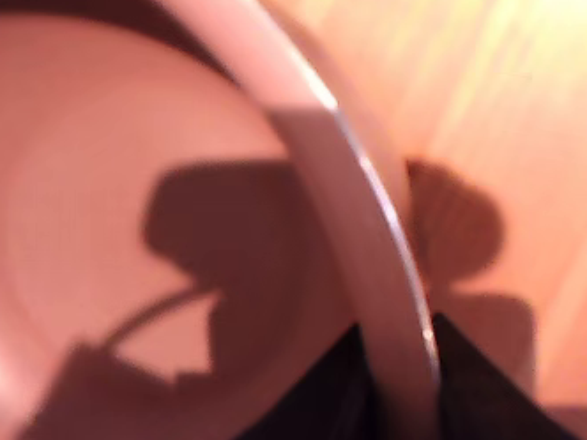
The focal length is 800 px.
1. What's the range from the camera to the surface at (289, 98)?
9.7 centimeters
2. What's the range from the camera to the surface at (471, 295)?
22.1 centimeters
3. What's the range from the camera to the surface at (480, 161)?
21.2 centimeters
